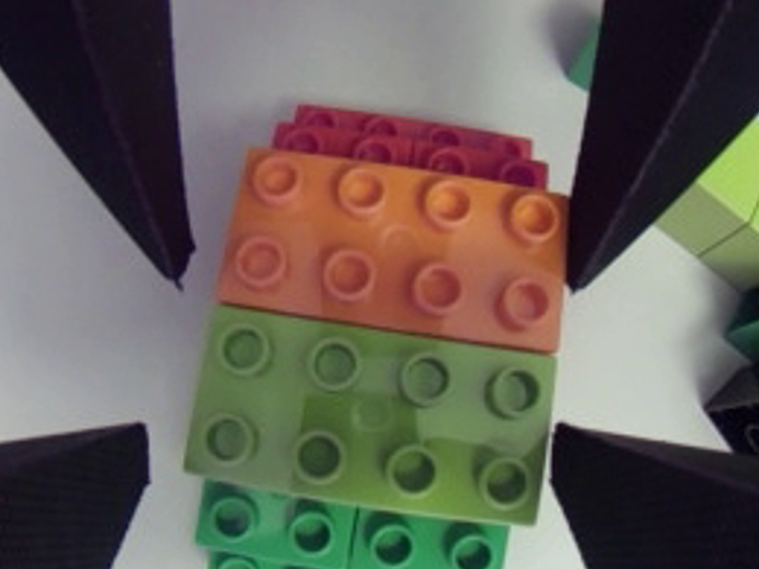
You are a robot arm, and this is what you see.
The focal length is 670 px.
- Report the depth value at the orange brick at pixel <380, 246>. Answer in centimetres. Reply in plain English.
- Relative to the camera, the orange brick at pixel <380, 246> sits at a depth of 11.7 centimetres.
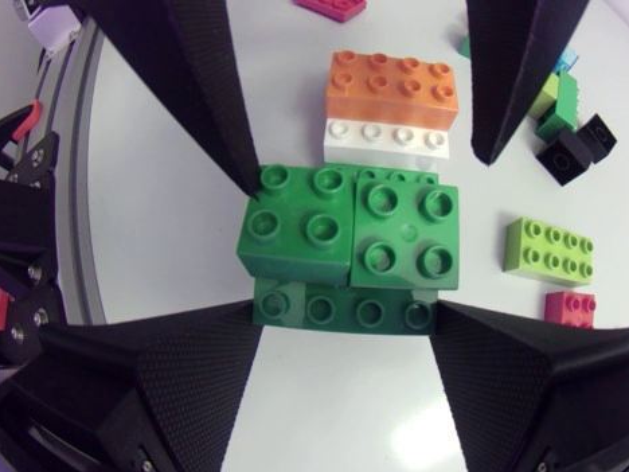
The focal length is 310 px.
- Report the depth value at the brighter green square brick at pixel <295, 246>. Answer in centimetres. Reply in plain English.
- Relative to the camera, the brighter green square brick at pixel <295, 246> sits at a depth of 8.9 centimetres.
